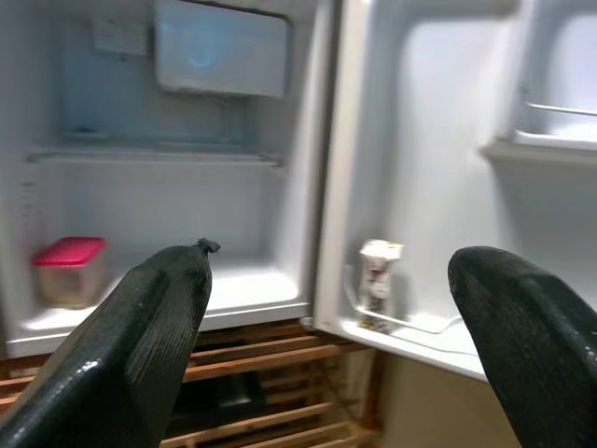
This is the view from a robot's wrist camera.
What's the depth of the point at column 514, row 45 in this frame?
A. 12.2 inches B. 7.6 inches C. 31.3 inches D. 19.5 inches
A
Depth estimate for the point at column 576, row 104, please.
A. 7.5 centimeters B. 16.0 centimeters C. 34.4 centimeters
C
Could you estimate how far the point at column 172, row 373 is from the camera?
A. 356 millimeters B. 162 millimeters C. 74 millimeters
C
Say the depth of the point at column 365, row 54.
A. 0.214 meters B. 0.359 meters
B
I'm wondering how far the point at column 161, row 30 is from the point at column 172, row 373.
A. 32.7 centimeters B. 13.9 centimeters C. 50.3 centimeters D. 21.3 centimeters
C
